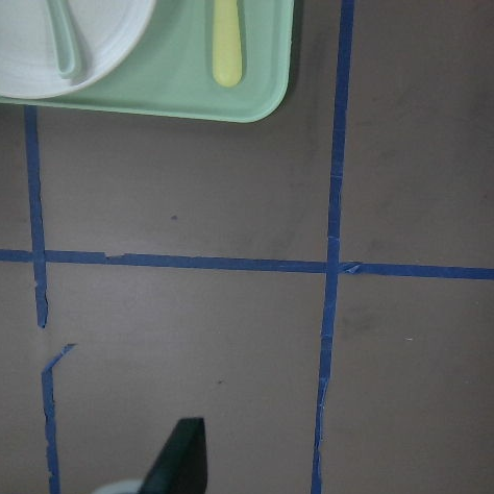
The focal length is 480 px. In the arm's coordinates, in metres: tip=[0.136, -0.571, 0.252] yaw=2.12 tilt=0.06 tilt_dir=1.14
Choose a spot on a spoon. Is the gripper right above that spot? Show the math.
Spoon: pixel (69, 62)
Where the gripper would land: (321, 275)
Offset right in the picture ≈ -0.181 m
Offset up in the picture ≈ 0.170 m
Picture right, in the arm's axes = (cos(yaw), sin(yaw)) = (cos(2.12), sin(2.12)) = (-0.522, 0.853)
Picture up, in the arm's axes = (-sin(yaw), cos(yaw)) = (-0.853, -0.522)
Move = offset right × picture right + offset up × picture up = -0.181 × (-0.522, 0.853) + 0.170 × (-0.853, -0.522) = (-0.051, -0.243) m
Goal = tip + move = (0.136, -0.571) + (-0.051, -0.243) = (0.085, -0.814) m
Distance to move = √((-0.051)² + (-0.243)²) = 0.248 m
Lined up (within 0.02 m)? 0.248 ≥ 0.02, so no
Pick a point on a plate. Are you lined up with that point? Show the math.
Plate: pixel (16, 49)
Where the gripper would land: (321, 275)
Offset right in the picture ≈ -0.221 m
Offset up in the picture ≈ 0.182 m
Picture right, in the arm's axes = (cos(yaw), sin(yaw)) = (cos(2.12), sin(2.12)) = (-0.522, 0.853)
Picture up, in the arm's axes = (-sin(yaw), cos(yaw)) = (-0.853, -0.522)
Move = offset right × picture right + offset up × picture up = -0.221 × (-0.522, 0.853) + 0.182 × (-0.853, -0.522) = (-0.040, -0.284) m
Goal = tip + move = (0.136, -0.571) + (-0.040, -0.284) = (0.096, -0.855) m
Distance to move = √((-0.040)² + (-0.284)²) = 0.287 m
Lined up (within 0.02 m)? 0.287 ≥ 0.02, so no
